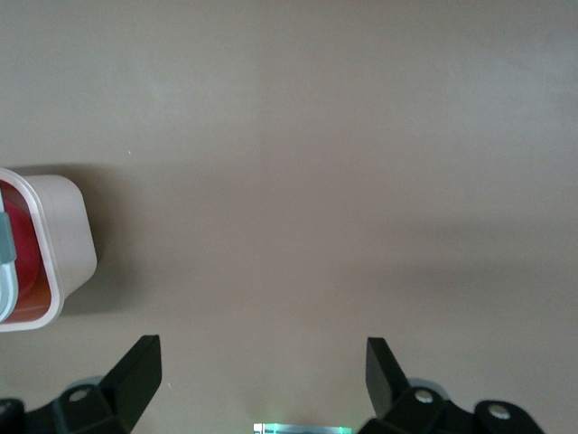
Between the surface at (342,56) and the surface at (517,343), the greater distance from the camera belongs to the surface at (517,343).
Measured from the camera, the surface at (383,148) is 564 millimetres away.
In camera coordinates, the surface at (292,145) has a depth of 569 millimetres.
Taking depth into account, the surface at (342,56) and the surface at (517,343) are 587 millimetres apart.
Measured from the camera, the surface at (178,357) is 670 millimetres away.
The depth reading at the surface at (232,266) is 622 millimetres.
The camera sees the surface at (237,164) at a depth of 580 millimetres.
